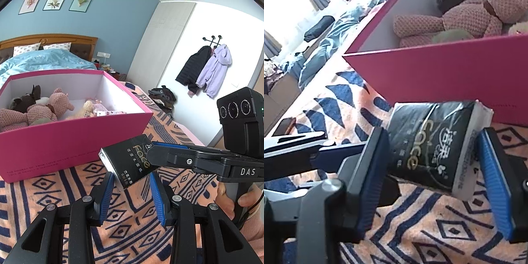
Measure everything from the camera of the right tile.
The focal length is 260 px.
Input: I'd like the distance from the camera to the spot at pixel (450, 87). Report lengths in centimeters. Leave out the unit.
Output: 22.5
Input: Quick one: depth of the spot at pixel (519, 119)? Report lengths in centimeters. Leave out the unit.
Output: 21.5
Input: Give me the depth of the spot at pixel (472, 248). Report lengths in centimeters. Leave out the unit.
Output: 18.7
Input: The spot at pixel (450, 87) to the spot at pixel (406, 74), how far? Report lengths in centimeters. Leave out the unit.
Output: 4.7
Input: Please tell me the depth of the spot at pixel (280, 37) as seen from the camera. Report lengths in centimeters. Leave out the unit.
Output: 226.4
